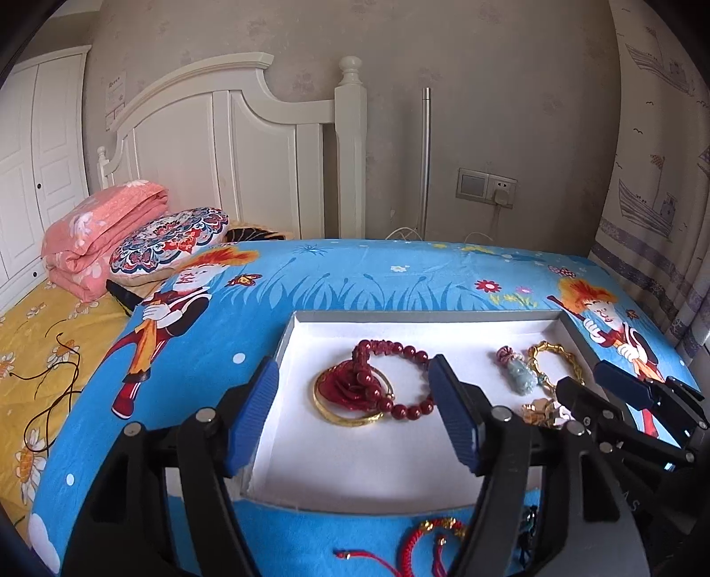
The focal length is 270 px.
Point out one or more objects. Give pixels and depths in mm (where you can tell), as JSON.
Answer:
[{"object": "blue cartoon bedspread", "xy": [346, 284], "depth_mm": 343}, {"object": "gold bangle", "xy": [346, 415]}]

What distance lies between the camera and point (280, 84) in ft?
2.092

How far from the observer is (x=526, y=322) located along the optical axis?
0.806ft

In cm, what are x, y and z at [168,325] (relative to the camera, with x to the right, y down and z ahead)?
(-21.9, 3.9, 26.8)

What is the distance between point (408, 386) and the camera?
20.7cm

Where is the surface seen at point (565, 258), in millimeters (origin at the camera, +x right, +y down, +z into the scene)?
(430, -68, 433)

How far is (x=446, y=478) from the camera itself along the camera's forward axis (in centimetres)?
14.2

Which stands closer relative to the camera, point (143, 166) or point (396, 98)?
point (396, 98)

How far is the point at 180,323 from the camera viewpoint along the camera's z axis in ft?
0.895

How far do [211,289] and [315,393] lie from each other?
222mm

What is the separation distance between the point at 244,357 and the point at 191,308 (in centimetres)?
11.9

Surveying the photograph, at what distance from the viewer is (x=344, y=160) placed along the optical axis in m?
0.672

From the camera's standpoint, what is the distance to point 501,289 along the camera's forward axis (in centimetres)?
33.6

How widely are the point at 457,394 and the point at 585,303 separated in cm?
38.0

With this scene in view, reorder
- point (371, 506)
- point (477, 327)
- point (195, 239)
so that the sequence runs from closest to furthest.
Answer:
point (371, 506), point (477, 327), point (195, 239)

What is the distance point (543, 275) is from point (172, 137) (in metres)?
1.223

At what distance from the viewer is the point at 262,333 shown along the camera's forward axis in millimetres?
266

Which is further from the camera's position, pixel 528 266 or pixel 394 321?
pixel 528 266
